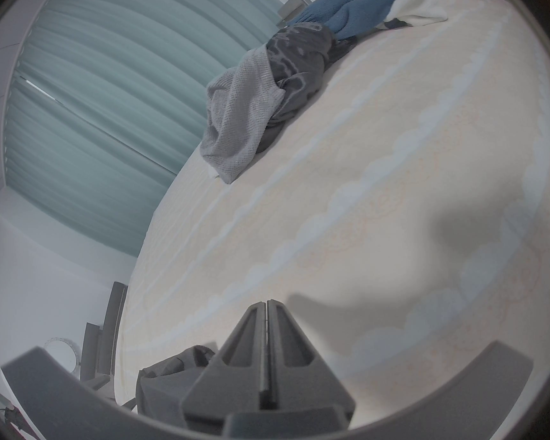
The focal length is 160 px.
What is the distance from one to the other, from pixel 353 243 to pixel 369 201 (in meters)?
0.026

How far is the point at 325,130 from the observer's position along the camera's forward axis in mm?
144

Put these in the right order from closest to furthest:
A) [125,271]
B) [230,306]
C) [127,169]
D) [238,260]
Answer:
[230,306] < [238,260] < [127,169] < [125,271]

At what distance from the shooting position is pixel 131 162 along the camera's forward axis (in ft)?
3.801

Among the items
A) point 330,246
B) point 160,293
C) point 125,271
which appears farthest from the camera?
point 125,271

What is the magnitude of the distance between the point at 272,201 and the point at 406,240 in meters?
0.110

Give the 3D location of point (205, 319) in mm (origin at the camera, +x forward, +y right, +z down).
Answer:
(143, -69, 101)

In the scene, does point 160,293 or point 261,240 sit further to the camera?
point 160,293

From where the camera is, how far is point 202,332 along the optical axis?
0.449 feet

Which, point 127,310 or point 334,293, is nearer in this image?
point 334,293

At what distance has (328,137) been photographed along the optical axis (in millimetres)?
137

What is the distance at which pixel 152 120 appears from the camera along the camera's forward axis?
3.307 ft

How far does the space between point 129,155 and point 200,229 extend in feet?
5.234

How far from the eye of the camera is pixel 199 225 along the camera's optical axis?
25.7 cm

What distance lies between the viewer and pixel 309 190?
12.6 centimetres

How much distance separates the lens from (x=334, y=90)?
0.164m

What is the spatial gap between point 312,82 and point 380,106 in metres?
0.104

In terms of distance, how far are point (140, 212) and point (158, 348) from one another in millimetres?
1911

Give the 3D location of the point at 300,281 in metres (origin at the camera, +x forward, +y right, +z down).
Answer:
(0.099, 0.016, 0.038)

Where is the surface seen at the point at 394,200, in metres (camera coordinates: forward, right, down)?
(0.080, 0.066, -0.010)

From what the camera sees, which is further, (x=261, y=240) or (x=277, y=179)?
(x=277, y=179)

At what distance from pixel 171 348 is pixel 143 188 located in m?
1.763

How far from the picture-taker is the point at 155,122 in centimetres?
102.6
